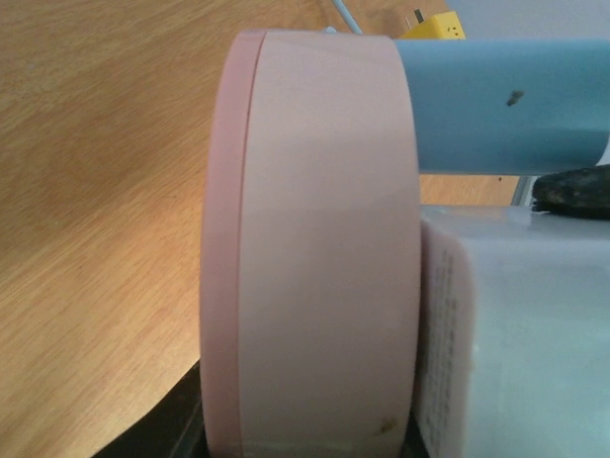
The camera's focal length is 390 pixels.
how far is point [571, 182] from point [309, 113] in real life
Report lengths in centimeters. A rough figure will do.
Around 4 cm.

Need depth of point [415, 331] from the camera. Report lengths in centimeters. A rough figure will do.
6 cm or so.

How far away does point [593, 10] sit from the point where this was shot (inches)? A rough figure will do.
It's 20 in away.

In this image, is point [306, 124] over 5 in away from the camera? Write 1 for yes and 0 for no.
0

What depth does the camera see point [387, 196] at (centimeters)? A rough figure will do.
Roughly 6 cm.

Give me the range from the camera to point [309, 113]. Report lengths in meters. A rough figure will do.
That's 0.06 m.

